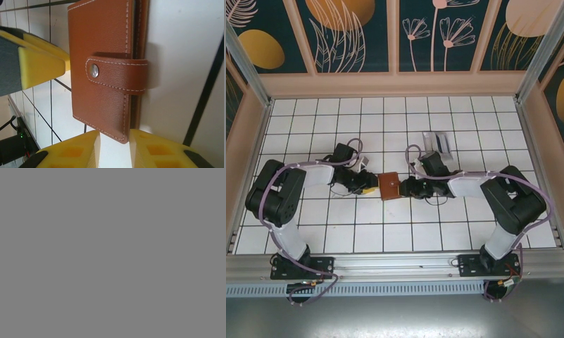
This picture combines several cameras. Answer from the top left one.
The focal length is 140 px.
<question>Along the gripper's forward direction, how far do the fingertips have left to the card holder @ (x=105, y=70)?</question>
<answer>2.1 cm.</answer>
